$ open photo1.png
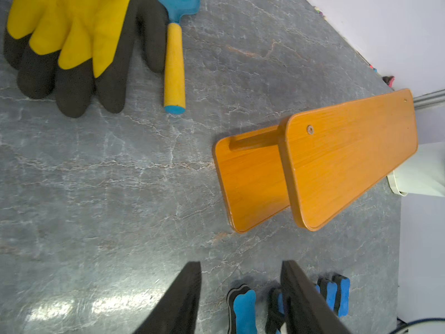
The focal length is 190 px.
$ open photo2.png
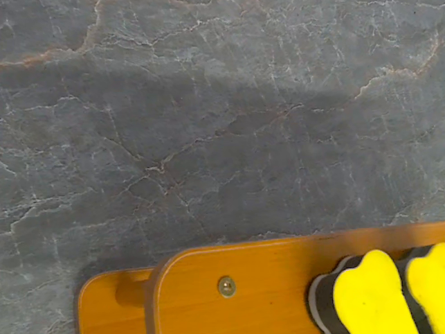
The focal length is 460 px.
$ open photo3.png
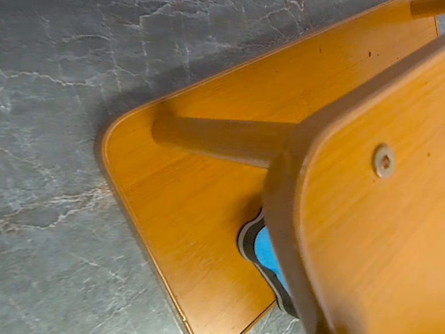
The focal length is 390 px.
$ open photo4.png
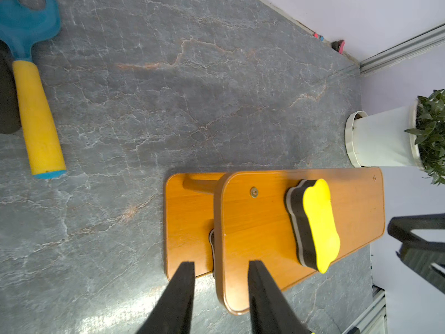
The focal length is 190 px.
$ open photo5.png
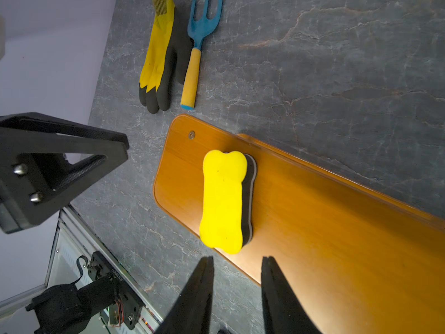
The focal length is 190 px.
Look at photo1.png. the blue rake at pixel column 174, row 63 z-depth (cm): 23
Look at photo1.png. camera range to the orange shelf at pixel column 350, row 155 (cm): 18
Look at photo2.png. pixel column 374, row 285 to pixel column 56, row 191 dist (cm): 20
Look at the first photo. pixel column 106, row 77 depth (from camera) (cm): 19
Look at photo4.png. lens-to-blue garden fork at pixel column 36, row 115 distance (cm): 17
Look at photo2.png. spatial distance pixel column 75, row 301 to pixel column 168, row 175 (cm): 10
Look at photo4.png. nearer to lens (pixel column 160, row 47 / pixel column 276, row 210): pixel column 276, row 210
